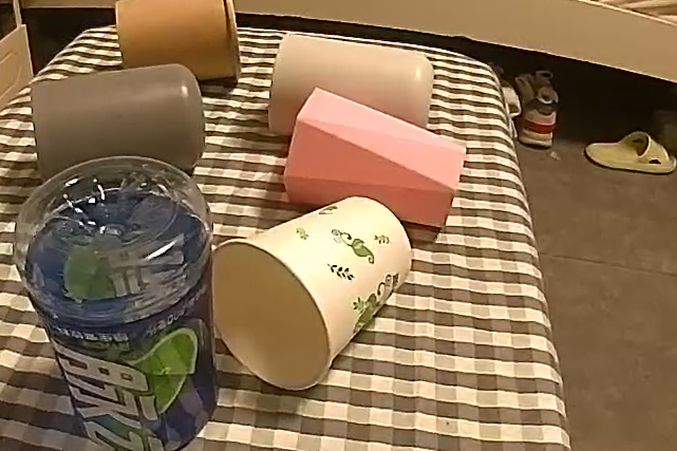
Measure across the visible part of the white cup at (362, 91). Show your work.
Actual size ≈ 10.3 cm
Edge pixels: (272, 82), (431, 99)
Apparent size = √((431 - 272)² + (99 - 82)²) = 160 px
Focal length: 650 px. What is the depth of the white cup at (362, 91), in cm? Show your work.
Depth = focal length · actual size / apparent size = 650 · 10.3 / 160 = 41.8 cm
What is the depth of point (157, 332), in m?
0.216
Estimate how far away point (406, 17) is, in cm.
127.2
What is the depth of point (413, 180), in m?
0.355
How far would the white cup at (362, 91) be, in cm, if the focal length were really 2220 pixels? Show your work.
Depth = focal length · actual size / apparent size = 2220 · 10.3 / 160 = 142.9 cm
